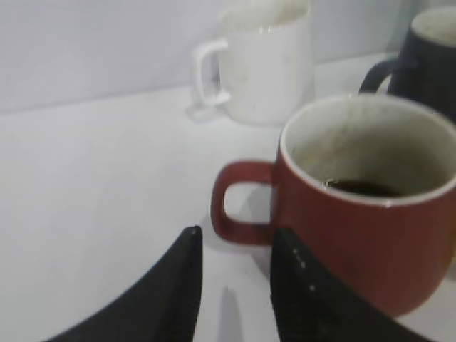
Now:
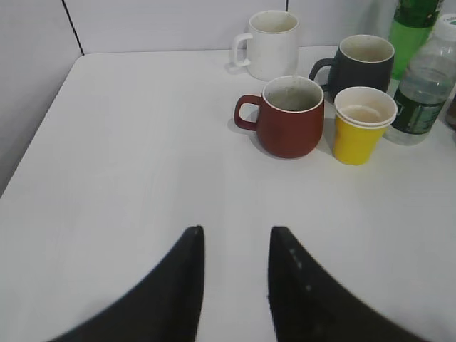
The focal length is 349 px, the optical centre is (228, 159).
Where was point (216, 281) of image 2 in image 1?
out of view
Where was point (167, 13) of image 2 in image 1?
[70, 34]
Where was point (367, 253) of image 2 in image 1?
out of view
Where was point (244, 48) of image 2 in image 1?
[215, 80]
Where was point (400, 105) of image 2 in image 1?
out of view
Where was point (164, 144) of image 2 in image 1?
[42, 315]
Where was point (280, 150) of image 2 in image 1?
hidden
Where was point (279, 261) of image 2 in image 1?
on the gripper
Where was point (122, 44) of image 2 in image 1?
[3, 99]
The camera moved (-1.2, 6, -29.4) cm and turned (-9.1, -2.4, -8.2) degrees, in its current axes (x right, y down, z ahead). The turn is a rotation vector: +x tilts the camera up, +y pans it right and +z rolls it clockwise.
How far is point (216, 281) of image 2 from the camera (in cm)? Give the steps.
Match in image 1: out of view, so can't triangulate
Depth ≈ 35.9 cm
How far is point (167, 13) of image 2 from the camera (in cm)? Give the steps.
Match in image 1: (70, 34)
Lens distortion: small
Without the rotation = (70, 34) rotated by (9.1, 2.4, 8.2) degrees = (100, -52)
Disparity in x = 100 - 167 = -67 px
Pixels from centre = 100 - 228 = -128 px
Depth = (focal length × move right - pixels from centre × move ahead) / disparity = (349 × (-1.2) - (-128) × (-29.4)) / (-67) = (-418.8 - 3763.2) / (-67) = -4182 / (-67) = 62.4 cm
